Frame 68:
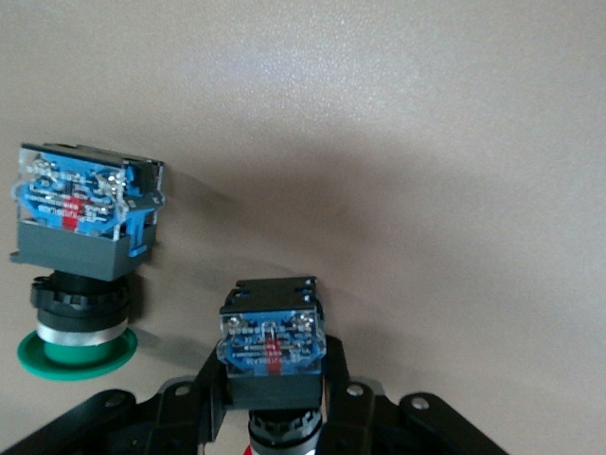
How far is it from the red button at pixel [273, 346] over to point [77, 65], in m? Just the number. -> 0.12
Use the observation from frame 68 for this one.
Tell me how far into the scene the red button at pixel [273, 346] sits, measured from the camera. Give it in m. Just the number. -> 0.12
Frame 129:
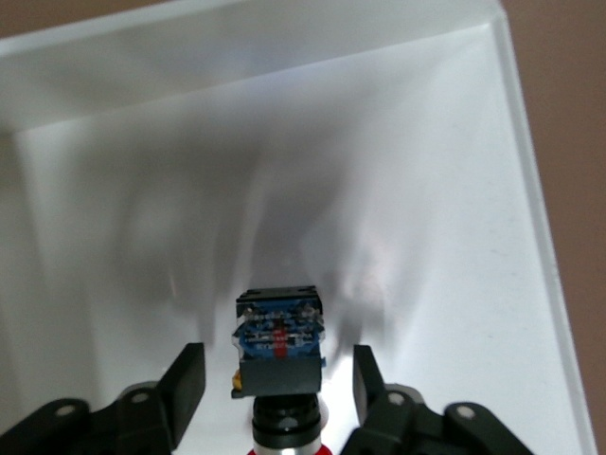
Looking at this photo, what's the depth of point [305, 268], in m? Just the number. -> 0.18
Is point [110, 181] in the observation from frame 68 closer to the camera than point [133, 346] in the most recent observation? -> yes
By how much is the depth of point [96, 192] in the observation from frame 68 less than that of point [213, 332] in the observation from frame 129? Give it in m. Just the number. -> 0.07
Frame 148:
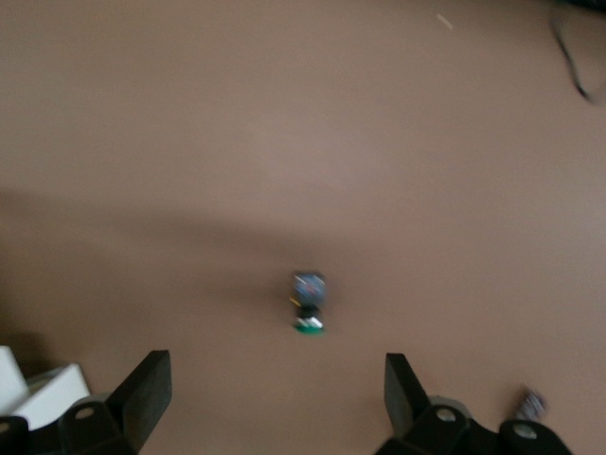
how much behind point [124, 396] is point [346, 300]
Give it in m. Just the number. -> 0.39
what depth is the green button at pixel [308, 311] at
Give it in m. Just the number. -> 0.48
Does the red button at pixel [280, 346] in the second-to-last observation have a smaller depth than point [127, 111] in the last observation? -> yes
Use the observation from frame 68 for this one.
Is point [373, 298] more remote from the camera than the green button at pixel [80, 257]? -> yes
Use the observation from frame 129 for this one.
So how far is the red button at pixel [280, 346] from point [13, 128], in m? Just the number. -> 0.17
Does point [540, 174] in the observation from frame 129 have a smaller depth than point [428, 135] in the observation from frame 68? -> no
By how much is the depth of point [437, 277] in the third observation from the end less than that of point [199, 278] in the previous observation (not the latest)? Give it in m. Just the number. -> 0.04
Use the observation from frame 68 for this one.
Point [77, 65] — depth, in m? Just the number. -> 0.13
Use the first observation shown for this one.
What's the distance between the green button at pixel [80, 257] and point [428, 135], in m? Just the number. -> 0.12
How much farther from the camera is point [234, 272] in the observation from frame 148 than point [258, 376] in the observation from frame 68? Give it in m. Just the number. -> 0.37
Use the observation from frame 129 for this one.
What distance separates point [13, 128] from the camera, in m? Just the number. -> 0.18
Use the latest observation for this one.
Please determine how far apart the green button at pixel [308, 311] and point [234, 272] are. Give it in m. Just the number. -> 0.11
